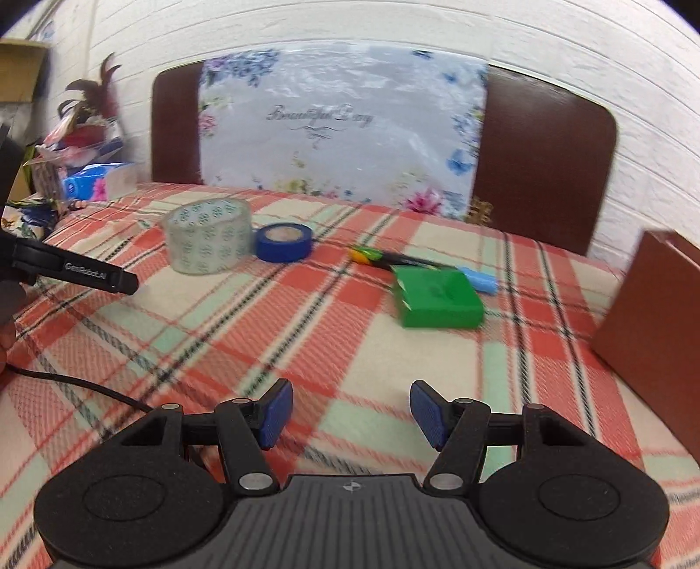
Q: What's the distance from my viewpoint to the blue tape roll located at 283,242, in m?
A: 0.281 m from the camera.
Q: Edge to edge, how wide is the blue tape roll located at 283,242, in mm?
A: Just about 56 mm.
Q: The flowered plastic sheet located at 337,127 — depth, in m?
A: Somewhere near 0.429 m.
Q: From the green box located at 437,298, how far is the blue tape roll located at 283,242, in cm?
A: Around 14.3 cm.
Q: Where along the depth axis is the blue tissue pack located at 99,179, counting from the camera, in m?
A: Approximately 0.408 m.
